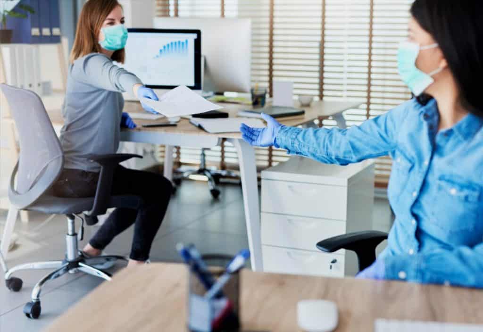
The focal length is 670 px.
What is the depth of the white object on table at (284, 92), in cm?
390.0
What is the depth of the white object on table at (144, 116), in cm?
350.4
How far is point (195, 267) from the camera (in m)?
0.987
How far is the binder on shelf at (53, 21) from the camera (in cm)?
515.6
